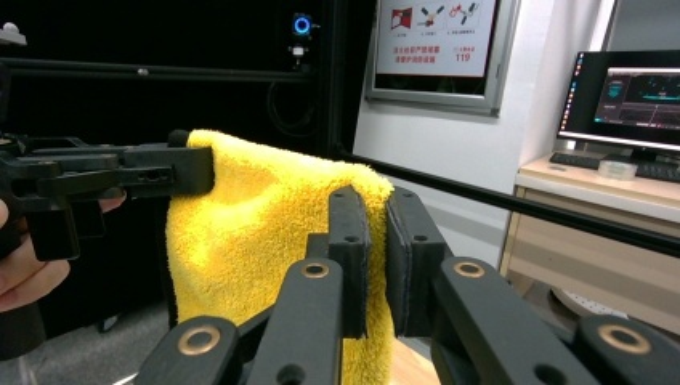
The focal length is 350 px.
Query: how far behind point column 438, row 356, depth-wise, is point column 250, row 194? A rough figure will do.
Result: approx. 9 cm
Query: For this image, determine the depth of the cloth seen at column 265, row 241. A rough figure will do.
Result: approx. 14 cm
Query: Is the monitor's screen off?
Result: No, the monitor is on and showing something.
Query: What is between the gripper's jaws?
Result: Part of a fluffy yellow cloth is between the jaws.
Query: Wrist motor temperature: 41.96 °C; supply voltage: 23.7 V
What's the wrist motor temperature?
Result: 41.96 °C
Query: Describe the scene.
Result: A dark gripper is in the foreground with a fluffy yellow cloth, and a second black device held by a hand is at the left. Behind them are a dark backdrop, a white wall with a framed sign, and a desk with a monitor and keyboard at the right.
